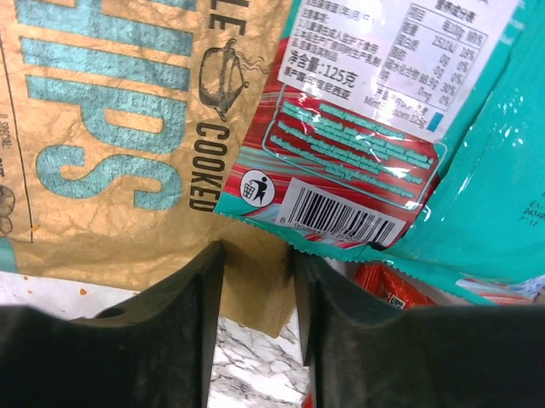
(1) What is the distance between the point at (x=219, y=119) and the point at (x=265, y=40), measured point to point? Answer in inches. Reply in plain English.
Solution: I'd say 1.2 inches.
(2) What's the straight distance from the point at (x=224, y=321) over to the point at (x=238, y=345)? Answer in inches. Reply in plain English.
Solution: roughly 0.7 inches
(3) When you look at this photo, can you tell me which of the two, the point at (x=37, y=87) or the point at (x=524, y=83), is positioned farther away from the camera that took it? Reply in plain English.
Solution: Farther: the point at (x=37, y=87)
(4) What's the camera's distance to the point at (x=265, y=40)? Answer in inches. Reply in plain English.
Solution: 4.5 inches.
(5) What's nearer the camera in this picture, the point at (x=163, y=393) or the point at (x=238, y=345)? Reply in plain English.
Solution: The point at (x=163, y=393) is in front.
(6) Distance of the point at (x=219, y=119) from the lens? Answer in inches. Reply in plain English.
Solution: Looks like 4.9 inches.
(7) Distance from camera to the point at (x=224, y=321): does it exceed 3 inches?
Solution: Yep.
